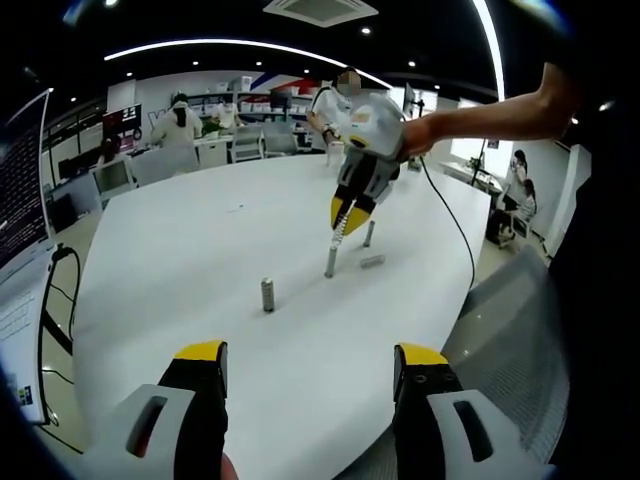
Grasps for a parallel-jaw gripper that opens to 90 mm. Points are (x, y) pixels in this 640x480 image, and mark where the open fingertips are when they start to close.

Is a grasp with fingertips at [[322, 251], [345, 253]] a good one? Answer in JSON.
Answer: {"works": true}

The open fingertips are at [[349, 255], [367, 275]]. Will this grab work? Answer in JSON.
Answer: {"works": false, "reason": "misses"}

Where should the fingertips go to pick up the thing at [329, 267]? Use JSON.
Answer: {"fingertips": [[326, 244], [341, 261]]}

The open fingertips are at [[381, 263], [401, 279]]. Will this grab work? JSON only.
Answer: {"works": false, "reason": "misses"}

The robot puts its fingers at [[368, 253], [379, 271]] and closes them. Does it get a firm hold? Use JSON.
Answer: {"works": true}

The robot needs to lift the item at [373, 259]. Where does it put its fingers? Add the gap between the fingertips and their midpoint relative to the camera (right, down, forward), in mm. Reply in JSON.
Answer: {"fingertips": [[363, 254], [382, 270]], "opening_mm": 57, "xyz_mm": [114, 26, 407]}

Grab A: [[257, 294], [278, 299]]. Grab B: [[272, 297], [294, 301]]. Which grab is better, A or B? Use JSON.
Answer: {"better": "A", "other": "finger_hits_object"}

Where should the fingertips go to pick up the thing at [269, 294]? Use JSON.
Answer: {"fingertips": [[254, 295], [281, 299]]}

